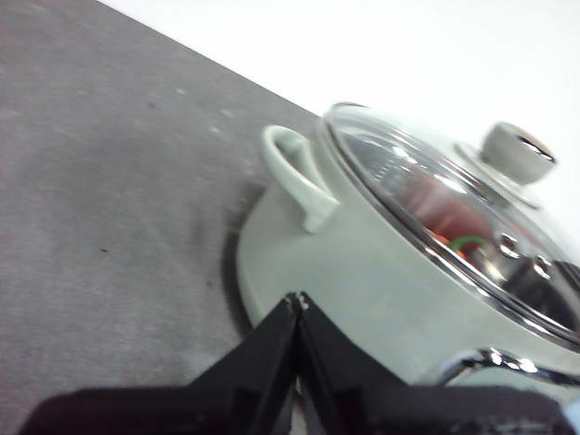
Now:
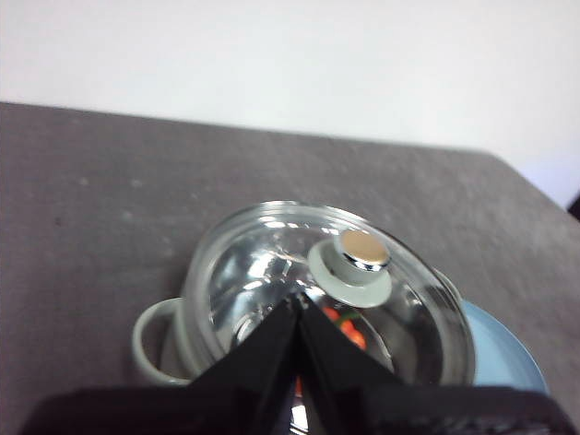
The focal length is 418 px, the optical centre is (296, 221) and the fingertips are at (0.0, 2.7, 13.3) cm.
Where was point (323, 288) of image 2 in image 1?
[469, 178]
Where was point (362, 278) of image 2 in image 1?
[531, 167]
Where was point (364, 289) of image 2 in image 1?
[518, 187]
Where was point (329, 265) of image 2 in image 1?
[485, 152]
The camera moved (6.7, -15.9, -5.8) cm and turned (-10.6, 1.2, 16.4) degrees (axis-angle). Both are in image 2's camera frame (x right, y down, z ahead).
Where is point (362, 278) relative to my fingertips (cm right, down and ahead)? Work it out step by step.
In image 1: (531, 167)
Lens distortion: small
Without the rotation = (531, 167) rotated by (10.6, -1.2, -16.4) degrees = (496, 20)
Parallax in y = 20 - 278 = -258 px
Pixels from centre = 20 - 221 = -201 px
Depth = (focal length · move down - pixels from centre · move ahead) / parallax = (418 · (-15.9) - (-201) · (-5.8)) / (-258) = (-6646.2 - 1165.8) / (-258) = -7812 / (-258) = 30.3 cm
Right of the camera = (x - centre x) · depth / focal length = (362 - 296) · 30.3 / 418 = 4.8 cm
Down from the camera = (y - centre y) · depth / focal length = (278 - 221) · 30.3 / 418 = 4.1 cm
Offset = (right, down, depth) - fingertips = (4.8, 4.1, 30.3) - (0.0, 2.7, 13.3) = (4.8, 1.4, 17.0) cm
Between the fingers? no
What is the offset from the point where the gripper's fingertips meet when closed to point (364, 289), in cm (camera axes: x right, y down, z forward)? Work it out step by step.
In image 1: (518, 187)
Lens distortion: small
Without the rotation = (518, 187) rotated by (10.6, -1.2, -16.4) degrees = (487, 45)
Parallax in y = 45 - 289 = -244 px
Pixels from centre = 45 - 221 = -176 px
Depth = (focal length · move down - pixels from centre · move ahead) / parallax = (418 · (-15.9) - (-176) · (-5.8)) / (-244) = (-6646.2 - 1020.8) / (-244) = -7667 / (-244) = 31.4 cm
Right of the camera = (x - centre x) · depth / focal length = (364 - 296) · 31.4 / 418 = 5.1 cm
Down from the camera = (y - centre y) · depth / focal length = (289 - 221) · 31.4 / 418 = 5.1 cm
Offset = (right, down, depth) - fingertips = (5.1, 5.1, 31.4) - (0.0, 2.7, 13.3) = (5.1, 2.4, 18.1) cm
Between the fingers? no
